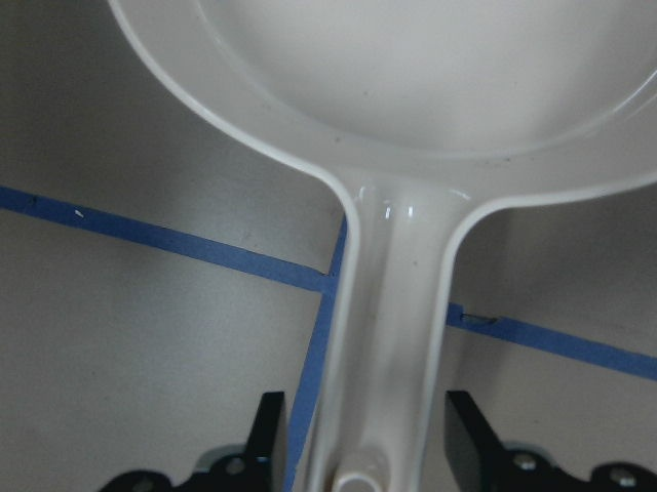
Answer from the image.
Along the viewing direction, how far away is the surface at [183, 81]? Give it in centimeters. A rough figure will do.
approximately 14 cm
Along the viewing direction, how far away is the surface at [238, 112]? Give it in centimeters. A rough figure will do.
approximately 15 cm
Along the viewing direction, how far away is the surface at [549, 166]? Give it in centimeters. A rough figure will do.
approximately 16 cm
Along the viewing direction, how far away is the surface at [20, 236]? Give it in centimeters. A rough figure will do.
approximately 21 cm
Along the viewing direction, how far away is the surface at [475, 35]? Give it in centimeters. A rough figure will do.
approximately 18 cm
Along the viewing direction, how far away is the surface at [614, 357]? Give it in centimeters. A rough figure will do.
approximately 20 cm
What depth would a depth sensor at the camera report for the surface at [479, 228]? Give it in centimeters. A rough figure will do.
approximately 19 cm
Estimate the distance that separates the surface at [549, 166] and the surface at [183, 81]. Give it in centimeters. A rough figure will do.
approximately 12 cm
